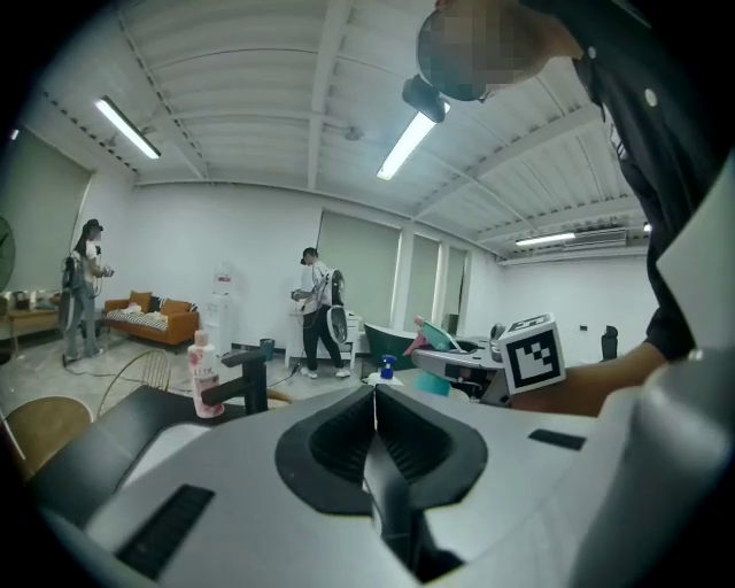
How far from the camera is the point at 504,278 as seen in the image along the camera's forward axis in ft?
13.367

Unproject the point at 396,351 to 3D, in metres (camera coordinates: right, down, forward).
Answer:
(0.397, 0.839, 2.486)

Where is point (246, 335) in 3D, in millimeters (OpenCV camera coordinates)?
(-1947, 637, 2362)

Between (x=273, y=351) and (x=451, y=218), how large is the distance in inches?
158.24

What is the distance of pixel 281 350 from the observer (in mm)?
2502

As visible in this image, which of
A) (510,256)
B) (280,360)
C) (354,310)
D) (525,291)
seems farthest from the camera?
(510,256)

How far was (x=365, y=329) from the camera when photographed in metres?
2.654

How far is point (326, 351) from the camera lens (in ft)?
7.828

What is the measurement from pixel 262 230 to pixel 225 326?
1.567 m

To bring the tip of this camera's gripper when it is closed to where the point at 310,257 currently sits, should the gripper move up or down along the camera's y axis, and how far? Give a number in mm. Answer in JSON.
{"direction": "up", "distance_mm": 527}

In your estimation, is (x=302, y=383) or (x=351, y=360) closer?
(x=302, y=383)

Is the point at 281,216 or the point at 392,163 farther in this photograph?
the point at 281,216

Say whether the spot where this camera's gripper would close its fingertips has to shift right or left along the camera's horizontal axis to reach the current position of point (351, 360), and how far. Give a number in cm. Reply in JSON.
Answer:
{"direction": "left", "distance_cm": 27.0}

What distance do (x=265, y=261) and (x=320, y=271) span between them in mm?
1145

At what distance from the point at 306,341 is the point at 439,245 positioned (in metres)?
3.222

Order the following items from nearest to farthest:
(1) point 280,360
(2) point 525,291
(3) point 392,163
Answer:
(3) point 392,163 < (1) point 280,360 < (2) point 525,291

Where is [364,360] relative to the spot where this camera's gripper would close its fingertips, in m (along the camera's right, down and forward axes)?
(-0.096, 1.006, 2.631)

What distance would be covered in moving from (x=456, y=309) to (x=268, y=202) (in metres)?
4.357

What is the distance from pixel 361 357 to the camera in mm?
2777

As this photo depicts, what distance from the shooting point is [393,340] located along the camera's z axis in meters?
2.446

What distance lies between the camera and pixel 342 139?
1.606 metres

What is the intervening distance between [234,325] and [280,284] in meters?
0.994

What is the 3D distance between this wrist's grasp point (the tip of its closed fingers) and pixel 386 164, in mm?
2102

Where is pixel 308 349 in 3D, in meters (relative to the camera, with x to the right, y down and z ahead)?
(-0.759, 0.668, 2.018)

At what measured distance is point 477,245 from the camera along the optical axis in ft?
12.007

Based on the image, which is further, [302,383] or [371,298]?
[371,298]

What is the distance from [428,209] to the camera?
266.6 centimetres
